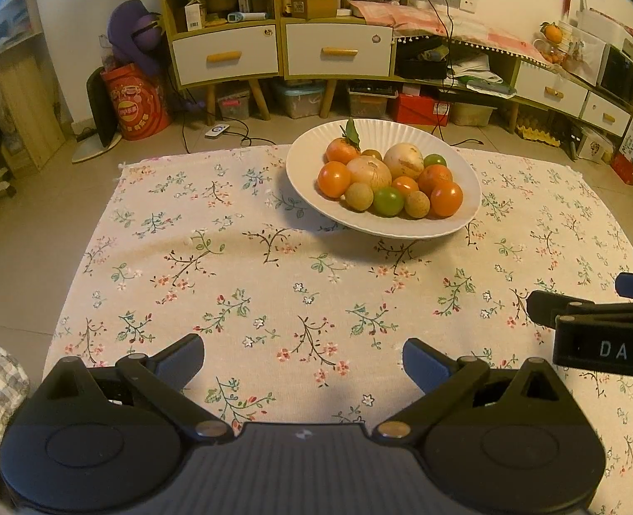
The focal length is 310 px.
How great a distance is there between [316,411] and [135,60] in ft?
4.118

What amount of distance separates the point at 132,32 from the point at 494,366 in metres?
1.319

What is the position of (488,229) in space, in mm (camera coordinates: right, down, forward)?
(190, -32, 304)

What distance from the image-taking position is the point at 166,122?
3.715 ft

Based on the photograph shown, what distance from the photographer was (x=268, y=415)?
0.638 feet

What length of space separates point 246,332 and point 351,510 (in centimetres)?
20.9

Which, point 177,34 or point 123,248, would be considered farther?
point 177,34

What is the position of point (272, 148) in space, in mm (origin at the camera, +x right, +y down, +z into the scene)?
(-58, -148, 400)

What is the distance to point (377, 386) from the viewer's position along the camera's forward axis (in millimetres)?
209

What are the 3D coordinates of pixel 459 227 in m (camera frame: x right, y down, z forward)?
(0.128, -0.028, 0.257)

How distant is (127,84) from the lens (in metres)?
0.901

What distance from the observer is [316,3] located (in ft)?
2.502

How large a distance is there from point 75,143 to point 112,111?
0.444m

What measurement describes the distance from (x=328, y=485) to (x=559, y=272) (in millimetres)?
354

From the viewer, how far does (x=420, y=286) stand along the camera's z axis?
268mm

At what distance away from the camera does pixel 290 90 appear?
3.396 feet

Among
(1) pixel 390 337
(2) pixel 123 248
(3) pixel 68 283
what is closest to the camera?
(1) pixel 390 337

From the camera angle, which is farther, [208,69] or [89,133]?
[89,133]

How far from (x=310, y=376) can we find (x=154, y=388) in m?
0.159

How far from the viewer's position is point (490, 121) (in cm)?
120.2

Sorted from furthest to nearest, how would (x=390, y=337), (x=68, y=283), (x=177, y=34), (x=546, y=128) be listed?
(x=546, y=128) > (x=177, y=34) > (x=68, y=283) > (x=390, y=337)

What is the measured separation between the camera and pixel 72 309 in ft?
0.764

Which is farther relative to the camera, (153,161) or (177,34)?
(177,34)
